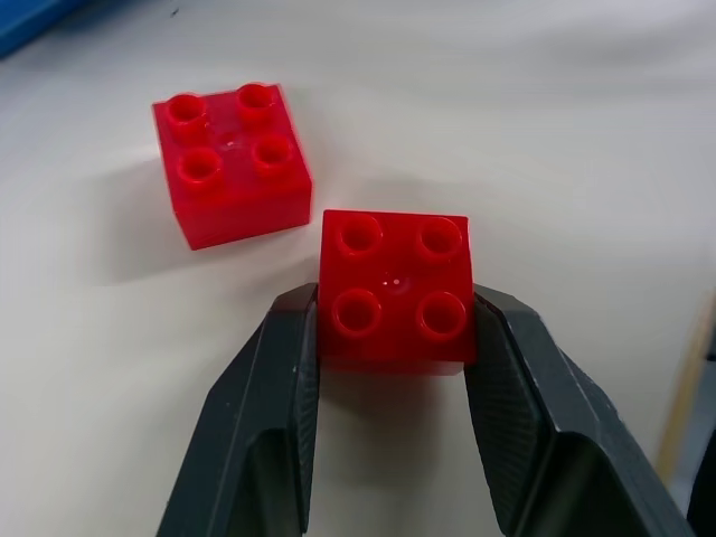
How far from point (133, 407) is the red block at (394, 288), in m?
Roughly 0.068 metres
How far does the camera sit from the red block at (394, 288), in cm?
Roughly 9.4 centimetres
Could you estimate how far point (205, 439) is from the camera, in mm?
Roughly 61 millimetres
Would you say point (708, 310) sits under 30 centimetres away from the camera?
Yep
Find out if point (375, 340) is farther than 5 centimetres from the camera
Yep
